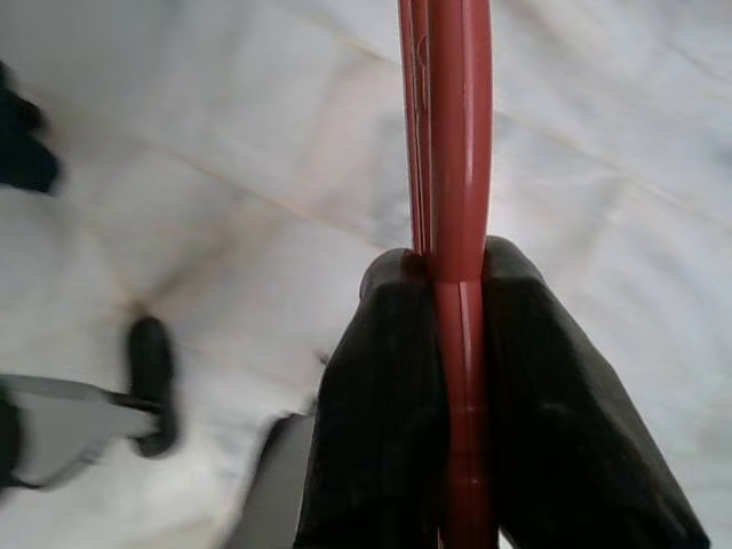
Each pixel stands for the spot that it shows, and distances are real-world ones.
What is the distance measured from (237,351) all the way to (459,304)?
575 millimetres

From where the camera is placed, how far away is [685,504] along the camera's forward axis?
54 millimetres

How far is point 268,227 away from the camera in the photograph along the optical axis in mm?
605

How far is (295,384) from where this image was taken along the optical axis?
0.599 meters

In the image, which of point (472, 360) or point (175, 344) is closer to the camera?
point (472, 360)

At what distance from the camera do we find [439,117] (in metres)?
0.068

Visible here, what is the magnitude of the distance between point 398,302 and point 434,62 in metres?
0.036

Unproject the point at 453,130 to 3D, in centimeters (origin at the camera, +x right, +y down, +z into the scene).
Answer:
(1.3, -2.0, 6.8)

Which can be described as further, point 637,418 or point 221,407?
point 221,407

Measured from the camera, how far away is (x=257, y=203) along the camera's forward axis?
60.8 cm

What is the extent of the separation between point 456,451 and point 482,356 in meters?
0.014

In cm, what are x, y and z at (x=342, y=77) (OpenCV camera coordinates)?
(-3.0, -25.4, 60.5)

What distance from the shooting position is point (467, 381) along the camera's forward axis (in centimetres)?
6.8

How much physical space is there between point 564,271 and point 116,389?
622 millimetres

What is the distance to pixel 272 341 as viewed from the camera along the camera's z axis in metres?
0.602

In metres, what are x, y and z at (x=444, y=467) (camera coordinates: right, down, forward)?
(0.010, 0.026, 0.060)

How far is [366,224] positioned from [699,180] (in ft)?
1.692

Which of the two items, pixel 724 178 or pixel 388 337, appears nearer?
pixel 388 337

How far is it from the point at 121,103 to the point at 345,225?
43.2cm

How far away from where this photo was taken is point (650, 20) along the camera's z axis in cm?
74.6

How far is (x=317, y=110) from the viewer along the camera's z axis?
606 mm
